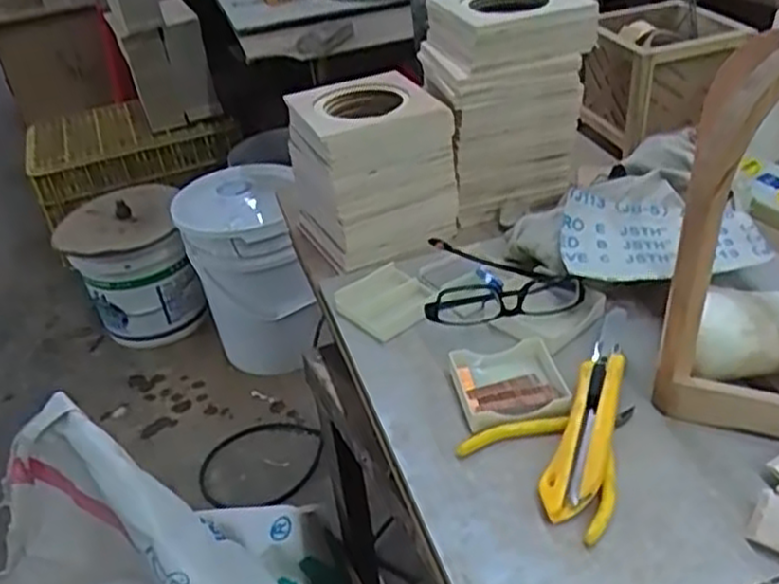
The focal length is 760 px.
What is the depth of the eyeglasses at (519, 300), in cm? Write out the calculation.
Endpoints: (430, 245), (584, 287)
Actual size ≈ 14.0 cm
Size in the image = √((584 − 430)² + (287 − 245)²) = 160 px
Distance = focal length × actual size ÷ size in the image = 760 × 14.0 ÷ 160 = 66.5 cm
